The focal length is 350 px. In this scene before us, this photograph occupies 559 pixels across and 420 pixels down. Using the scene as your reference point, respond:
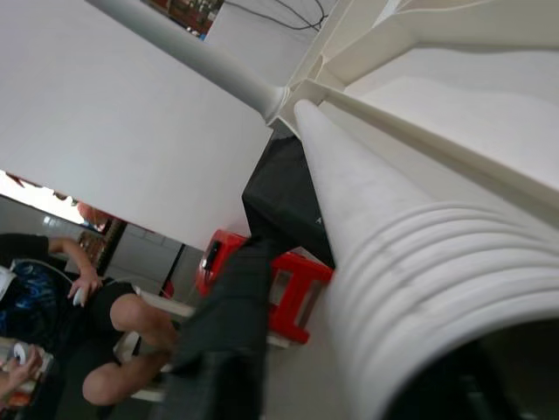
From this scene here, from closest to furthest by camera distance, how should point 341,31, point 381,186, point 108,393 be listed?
point 381,186 → point 341,31 → point 108,393

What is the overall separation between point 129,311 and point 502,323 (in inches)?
47.12

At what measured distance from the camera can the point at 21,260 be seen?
1.13 m

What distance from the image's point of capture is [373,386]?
2.75 inches

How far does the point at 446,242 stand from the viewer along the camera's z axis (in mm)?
84

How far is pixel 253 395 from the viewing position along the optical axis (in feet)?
0.23

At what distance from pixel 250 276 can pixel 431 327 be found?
0.157 ft

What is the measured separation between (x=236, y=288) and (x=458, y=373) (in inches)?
2.03

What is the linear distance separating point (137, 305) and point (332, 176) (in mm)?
1130

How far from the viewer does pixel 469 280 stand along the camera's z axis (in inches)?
2.84

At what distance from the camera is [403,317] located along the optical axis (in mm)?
72

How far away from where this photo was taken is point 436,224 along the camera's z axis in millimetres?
92

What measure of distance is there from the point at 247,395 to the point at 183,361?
0.55 inches

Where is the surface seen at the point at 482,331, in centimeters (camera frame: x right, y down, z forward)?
(3.7, 2.2, 6.4)

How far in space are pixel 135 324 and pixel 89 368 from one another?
180mm

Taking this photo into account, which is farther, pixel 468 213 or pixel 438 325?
pixel 468 213

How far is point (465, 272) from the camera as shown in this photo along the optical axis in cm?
7.4

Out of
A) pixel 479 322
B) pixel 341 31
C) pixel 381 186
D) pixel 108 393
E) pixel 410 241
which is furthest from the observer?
pixel 108 393

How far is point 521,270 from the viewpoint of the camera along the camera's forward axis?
7.1 centimetres

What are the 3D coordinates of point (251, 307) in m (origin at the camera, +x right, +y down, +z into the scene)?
(-0.006, 0.023, 0.083)

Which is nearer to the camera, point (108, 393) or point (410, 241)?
point (410, 241)

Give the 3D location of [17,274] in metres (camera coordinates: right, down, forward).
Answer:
(-0.819, 0.210, 1.108)

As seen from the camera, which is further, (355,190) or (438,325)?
(355,190)
